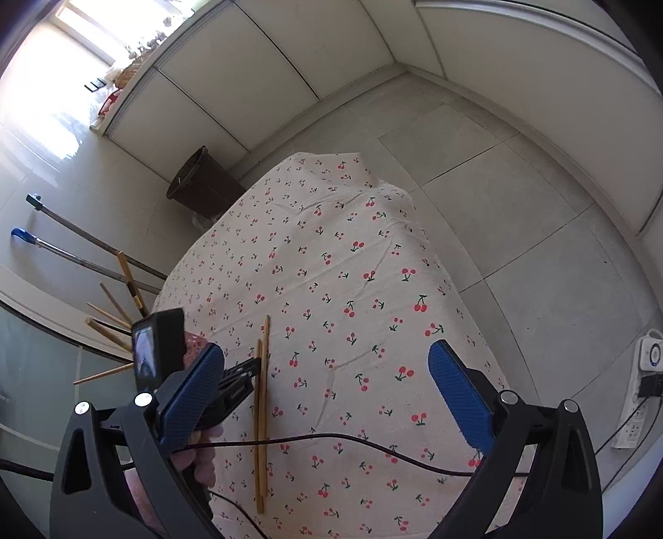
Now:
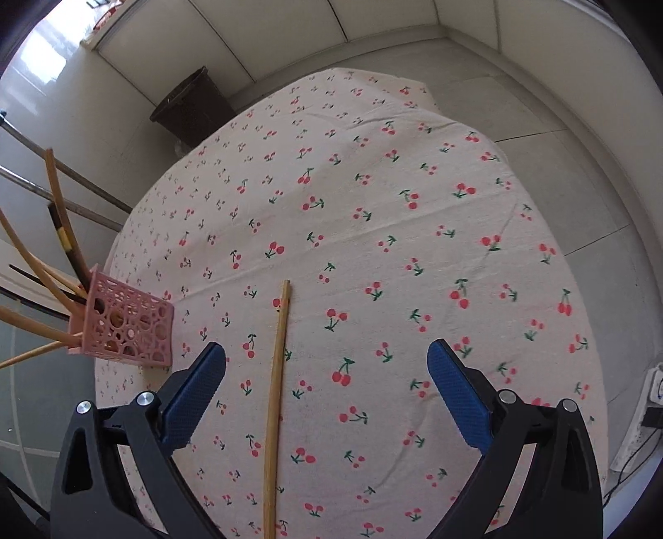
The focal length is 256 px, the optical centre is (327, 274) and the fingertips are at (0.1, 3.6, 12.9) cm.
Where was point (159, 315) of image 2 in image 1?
[198, 345]
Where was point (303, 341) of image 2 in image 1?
[275, 346]
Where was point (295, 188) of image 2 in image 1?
[267, 261]
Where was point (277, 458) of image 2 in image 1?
[265, 416]
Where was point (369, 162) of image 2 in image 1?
[305, 238]
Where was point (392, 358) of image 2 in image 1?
[316, 348]
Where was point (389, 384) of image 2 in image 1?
[315, 363]
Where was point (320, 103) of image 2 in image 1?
[282, 193]
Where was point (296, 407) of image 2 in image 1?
[273, 382]
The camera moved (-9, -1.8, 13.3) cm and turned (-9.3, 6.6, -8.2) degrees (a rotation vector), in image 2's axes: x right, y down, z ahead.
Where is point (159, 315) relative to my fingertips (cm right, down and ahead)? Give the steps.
Match in image 1: (198, 345)
Lens distortion: too large to triangulate
Depth ≈ 21.5 cm
Right of the camera ≈ -16.9 cm
Down from the camera ≈ 4.1 cm
From the fingertips = (right, down, depth) - fingertips = (-16.9, 4.1, 21.5) - (0.1, 3.6, 12.9) = (-17.0, 0.5, 8.6) cm
Is that point where the fingertips would close? no
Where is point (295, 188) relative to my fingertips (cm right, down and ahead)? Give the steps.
Match in image 1: (267, 261)
Lens distortion: small
Corrected for the turn = (267, 261) rotated by (9.3, -6.6, 8.2) degrees = (239, 206)
Parallax in x = 239 - 295 = -56 px
Pixels from centre = 239 - 327 = -88 px
Depth = (focal length * move right - pixels from centre * move ahead) / parallax = (256 * (-9) - (-88) * 13.3) / (-56) = (-2304 - (-1170.4)) / (-56) = -1133.6 / (-56) = 20.2 cm
Right of the camera ≈ -2.6 cm
Down from the camera ≈ -7.1 cm
From the fingertips = (right, down, depth) - fingertips = (-2.6, -7.1, 20.2) - (0.1, 3.6, 12.9) = (-2.7, -10.7, 7.3) cm
Is that point where the fingertips would close? no
